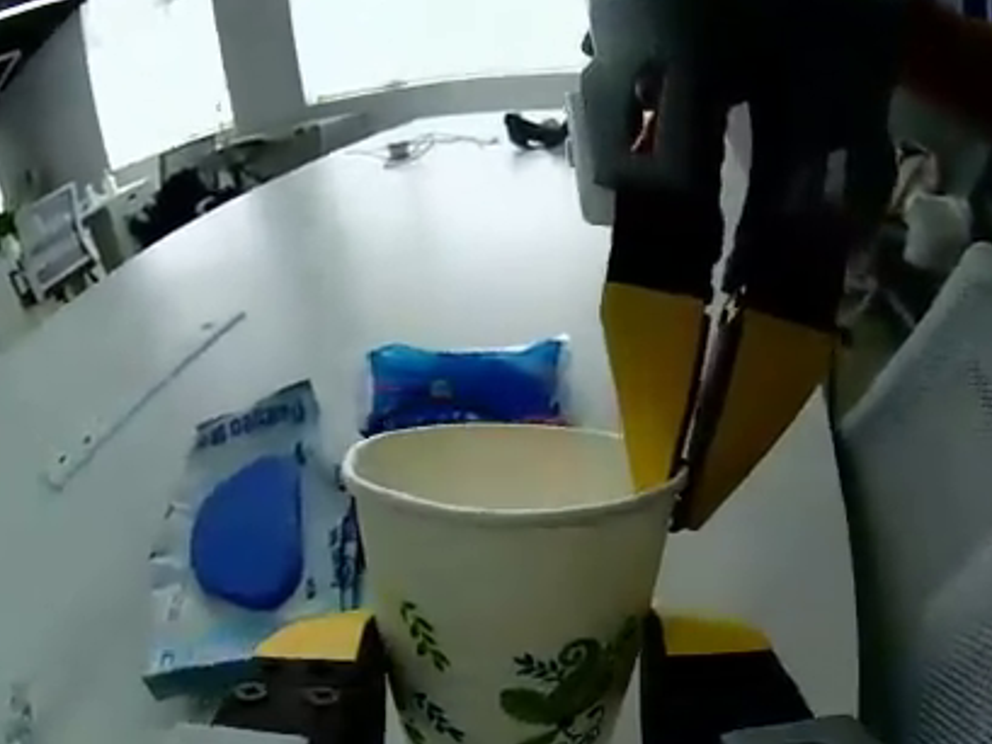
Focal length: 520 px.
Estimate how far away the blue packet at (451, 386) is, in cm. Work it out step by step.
Real size ~ 12.3 cm
Edge pixels: (372, 390), (561, 382)
Size in the image = sqrt((561 - 372)**2 + (390 - 382)**2) = 189 px
Distance = focal length * real size / size in the image = 520 * 12.3 / 189 = 33.8 cm
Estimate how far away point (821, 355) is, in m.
0.086
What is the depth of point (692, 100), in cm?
8.8
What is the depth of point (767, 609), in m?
0.208
